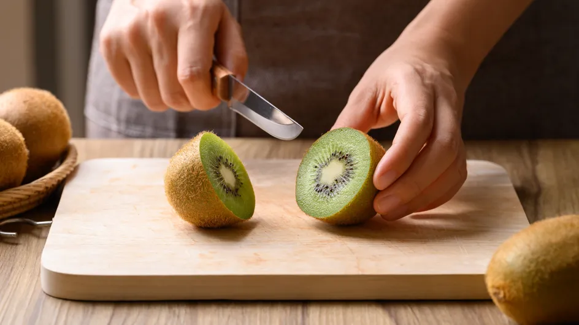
Estimate depth: the cutting board seen at (268,247). Tell me briefly.
566mm.
Guess how far the kiwi seen at (338,178) is from the lens. Tell me briefly.
Estimated at 600mm.
how far away is the kiwi seen at (338,178) from the cutting board seen at (268,247)
Tell me briefly.
Close to 62mm.
Depth reading at the knife? Tell me briefly.
The knife sits about 660mm away.
Depth ordering question: the point at (336,259) in front of the point at (478,191) relative to the camera? True or false?
True
Is the point at (310,271) in front of the point at (376,44), as seen from the camera? True or false?
True
